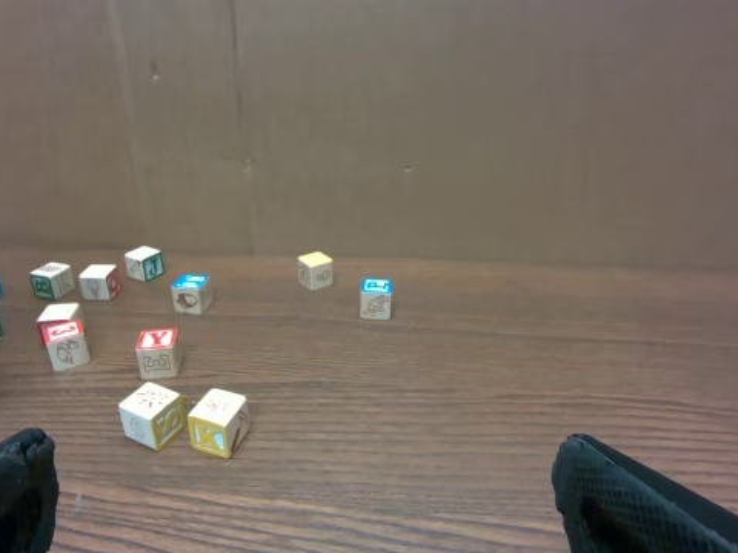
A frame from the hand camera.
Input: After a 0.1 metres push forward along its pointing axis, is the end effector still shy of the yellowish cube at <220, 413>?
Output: Yes
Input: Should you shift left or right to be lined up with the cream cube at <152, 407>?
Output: left
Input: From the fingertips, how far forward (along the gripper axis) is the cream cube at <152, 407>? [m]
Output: 0.195
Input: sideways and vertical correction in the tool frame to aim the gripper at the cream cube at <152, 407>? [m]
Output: 0.112 to the left / 0.150 down
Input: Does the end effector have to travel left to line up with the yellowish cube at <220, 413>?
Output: Yes
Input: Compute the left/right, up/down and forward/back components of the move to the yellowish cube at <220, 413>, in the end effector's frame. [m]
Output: 0.065 to the left / 0.149 down / 0.188 forward
